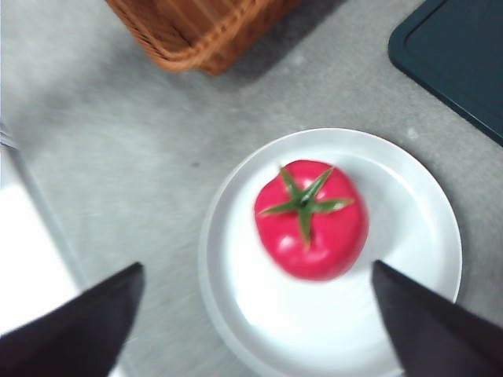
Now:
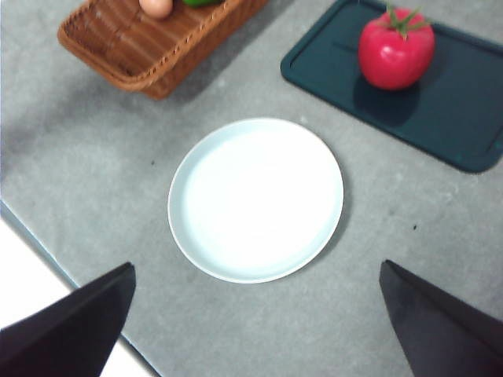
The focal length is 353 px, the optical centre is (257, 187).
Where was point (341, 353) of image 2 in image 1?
out of view
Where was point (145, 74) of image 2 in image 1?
[193, 50]
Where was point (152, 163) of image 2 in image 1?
[196, 165]
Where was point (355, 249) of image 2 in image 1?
hidden
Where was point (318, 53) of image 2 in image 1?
[453, 24]
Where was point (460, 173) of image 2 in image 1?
out of view
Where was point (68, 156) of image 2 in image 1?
[104, 138]
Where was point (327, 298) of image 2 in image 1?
out of view
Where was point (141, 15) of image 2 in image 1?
out of view
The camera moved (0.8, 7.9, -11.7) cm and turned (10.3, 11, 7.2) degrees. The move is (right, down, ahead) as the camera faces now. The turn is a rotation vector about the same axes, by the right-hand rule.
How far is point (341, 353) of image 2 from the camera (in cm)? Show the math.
Match in image 1: out of view, so can't triangulate
Estimated depth ~ 31.1 cm
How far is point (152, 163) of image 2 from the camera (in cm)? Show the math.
Match in image 1: (196, 165)
Lens distortion: small
Corrected for the turn = (196, 165) rotated by (-10.3, -11, -7.2) degrees = (124, 242)
Shift in y = 242 - 163 = 79 px
Pixels from centre = 242 - 187 = 55 px
Depth = (focal length * move down - pixels from centre * move ahead) / shift = (353 * 7.9 - 55 * (-11.7)) / 79 = (2788.7 - (-643.5)) / 79 = 3432.2 / 79 = 43.4 cm
